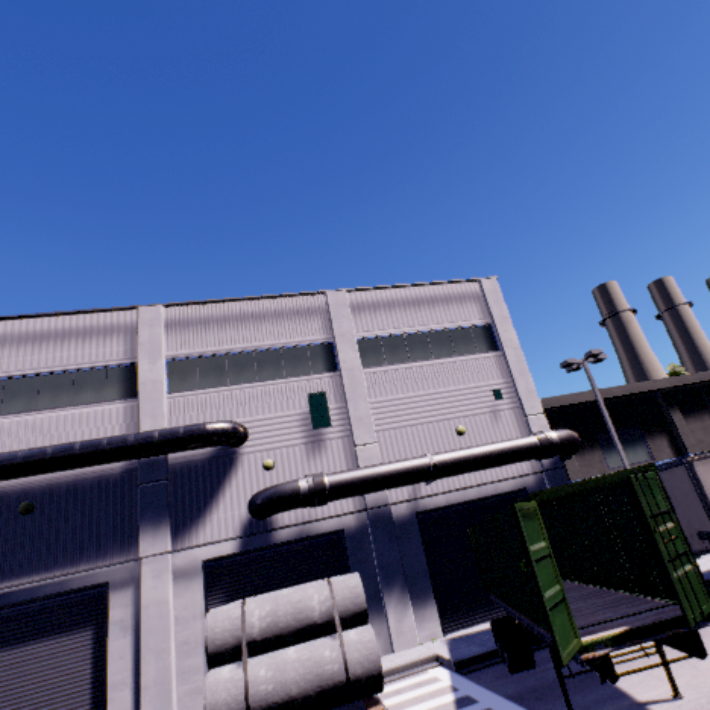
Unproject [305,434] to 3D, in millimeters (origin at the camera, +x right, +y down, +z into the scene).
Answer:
(-1907, 3268, 20348)

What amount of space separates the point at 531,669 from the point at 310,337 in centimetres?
1486

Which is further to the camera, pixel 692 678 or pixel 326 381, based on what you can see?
pixel 326 381

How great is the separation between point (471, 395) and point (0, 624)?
18.6 metres

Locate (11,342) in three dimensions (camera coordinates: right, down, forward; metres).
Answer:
(-13.33, -0.53, 20.58)

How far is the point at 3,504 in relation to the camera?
59.6ft

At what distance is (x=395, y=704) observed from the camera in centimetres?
1223

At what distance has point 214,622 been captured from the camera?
7.38 metres

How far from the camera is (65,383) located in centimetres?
2027

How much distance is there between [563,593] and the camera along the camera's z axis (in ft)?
21.5

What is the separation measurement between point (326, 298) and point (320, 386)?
4347 mm

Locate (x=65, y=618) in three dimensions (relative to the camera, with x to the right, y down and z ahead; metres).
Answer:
(-9.33, 8.61, 17.23)

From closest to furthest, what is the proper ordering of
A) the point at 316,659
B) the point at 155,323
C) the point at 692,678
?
the point at 316,659, the point at 692,678, the point at 155,323

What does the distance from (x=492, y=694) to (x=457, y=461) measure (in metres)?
8.83

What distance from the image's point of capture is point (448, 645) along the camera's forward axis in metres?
16.1

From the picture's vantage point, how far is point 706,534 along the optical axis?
1393cm

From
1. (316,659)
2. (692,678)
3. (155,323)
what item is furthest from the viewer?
(155,323)

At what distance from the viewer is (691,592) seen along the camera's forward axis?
6131 mm

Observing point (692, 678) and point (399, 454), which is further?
point (399, 454)

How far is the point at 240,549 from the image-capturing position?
18.3 m

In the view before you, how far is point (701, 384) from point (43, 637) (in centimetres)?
4203

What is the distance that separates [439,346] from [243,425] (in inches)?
375

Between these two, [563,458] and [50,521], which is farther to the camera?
[563,458]
